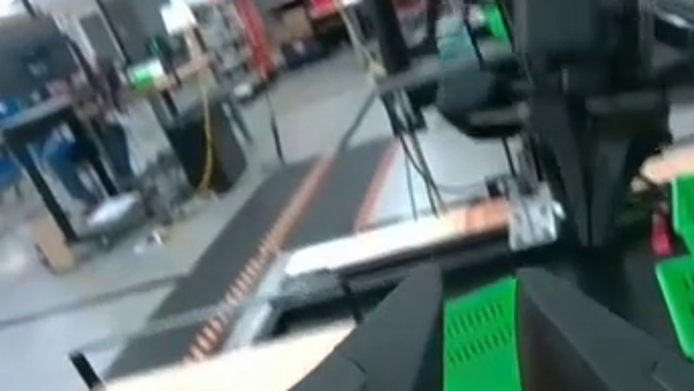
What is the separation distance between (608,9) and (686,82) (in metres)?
0.056

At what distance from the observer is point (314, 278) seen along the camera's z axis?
82.1 centimetres

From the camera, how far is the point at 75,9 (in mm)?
4417

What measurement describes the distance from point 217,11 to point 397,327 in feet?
16.028

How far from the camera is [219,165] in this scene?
172.26 inches

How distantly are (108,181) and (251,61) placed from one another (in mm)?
1303

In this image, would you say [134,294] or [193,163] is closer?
[134,294]

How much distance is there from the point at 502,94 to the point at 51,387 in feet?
9.288

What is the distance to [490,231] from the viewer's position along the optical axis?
2.457 feet

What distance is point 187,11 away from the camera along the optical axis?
15.210 ft

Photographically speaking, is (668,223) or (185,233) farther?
(185,233)

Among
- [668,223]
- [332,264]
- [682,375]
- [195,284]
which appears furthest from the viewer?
[195,284]

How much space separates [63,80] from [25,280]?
4.049ft

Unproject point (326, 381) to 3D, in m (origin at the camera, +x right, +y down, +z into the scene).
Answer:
(-0.002, 0.019, 0.068)

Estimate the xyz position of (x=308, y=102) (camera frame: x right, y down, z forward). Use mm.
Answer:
(-292, -747, 5287)

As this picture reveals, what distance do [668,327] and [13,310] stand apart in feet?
12.735

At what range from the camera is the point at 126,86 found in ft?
14.321

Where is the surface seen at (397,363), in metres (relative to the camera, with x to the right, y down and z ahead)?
(0.006, 0.018, 0.071)

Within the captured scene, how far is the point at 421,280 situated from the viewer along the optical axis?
99 mm

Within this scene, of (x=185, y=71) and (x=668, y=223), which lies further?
(x=185, y=71)

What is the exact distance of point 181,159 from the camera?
14.431 ft

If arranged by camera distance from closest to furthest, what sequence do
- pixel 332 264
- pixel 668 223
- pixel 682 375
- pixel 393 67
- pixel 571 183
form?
pixel 682 375, pixel 571 183, pixel 668 223, pixel 332 264, pixel 393 67

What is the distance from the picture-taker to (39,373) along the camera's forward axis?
2.938m
